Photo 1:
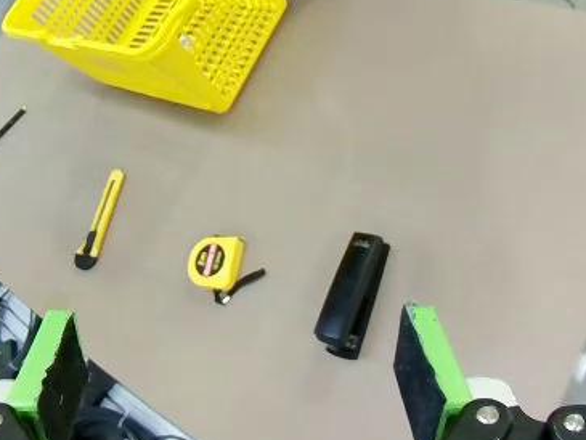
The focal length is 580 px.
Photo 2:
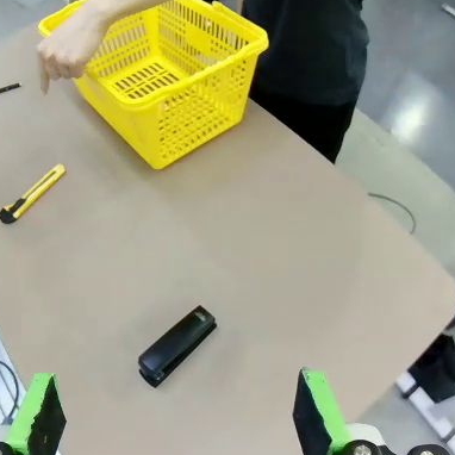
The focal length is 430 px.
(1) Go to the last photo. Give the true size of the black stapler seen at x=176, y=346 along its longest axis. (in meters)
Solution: Probably 0.118m.
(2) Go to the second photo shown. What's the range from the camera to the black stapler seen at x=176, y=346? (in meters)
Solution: 0.527m, roughly.
